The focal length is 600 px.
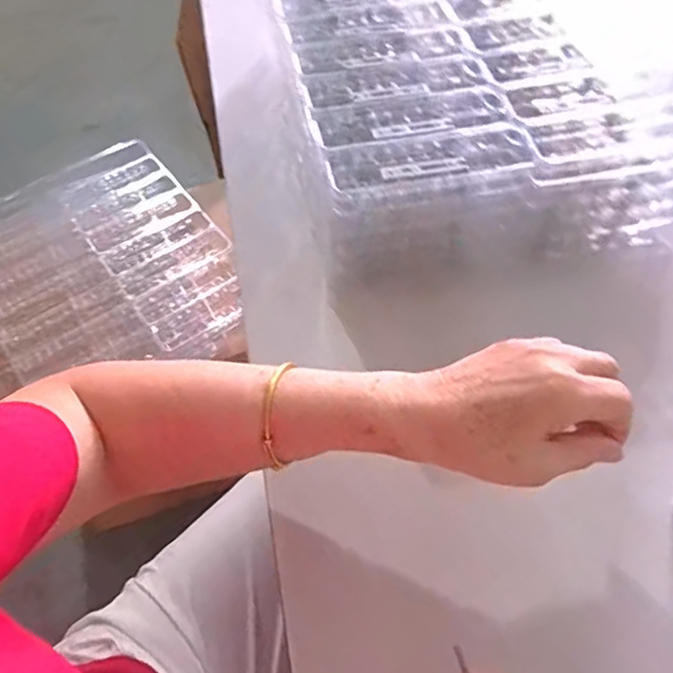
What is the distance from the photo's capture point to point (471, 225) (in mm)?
530

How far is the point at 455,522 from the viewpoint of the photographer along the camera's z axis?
46.2cm

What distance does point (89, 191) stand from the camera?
98.8cm

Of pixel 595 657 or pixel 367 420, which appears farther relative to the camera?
pixel 595 657

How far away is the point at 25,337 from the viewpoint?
32.10 inches

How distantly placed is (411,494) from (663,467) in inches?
7.50

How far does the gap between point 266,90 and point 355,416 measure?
0.509 meters

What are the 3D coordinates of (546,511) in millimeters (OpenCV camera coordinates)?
(151, 126, 452)

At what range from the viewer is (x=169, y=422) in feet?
1.238

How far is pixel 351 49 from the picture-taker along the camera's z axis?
599mm

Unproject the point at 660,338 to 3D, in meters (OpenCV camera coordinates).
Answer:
(0.282, 0.001, 0.545)

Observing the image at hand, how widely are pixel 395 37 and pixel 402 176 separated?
0.218 metres

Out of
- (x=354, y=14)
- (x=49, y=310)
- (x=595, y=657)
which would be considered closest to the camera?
(x=595, y=657)

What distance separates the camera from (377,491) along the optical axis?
18.49 inches

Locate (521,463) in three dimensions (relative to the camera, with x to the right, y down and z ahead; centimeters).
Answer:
(10.3, 7.0, 34.8)

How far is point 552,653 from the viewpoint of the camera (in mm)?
414

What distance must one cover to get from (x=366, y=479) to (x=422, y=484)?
0.140 feet

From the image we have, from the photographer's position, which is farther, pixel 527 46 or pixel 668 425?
pixel 527 46

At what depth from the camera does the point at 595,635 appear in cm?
41.2

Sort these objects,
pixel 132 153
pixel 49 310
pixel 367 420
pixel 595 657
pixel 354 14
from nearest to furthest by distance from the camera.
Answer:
pixel 367 420 < pixel 595 657 < pixel 354 14 < pixel 49 310 < pixel 132 153

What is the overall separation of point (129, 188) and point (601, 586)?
2.936ft

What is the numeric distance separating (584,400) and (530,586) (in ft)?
0.561
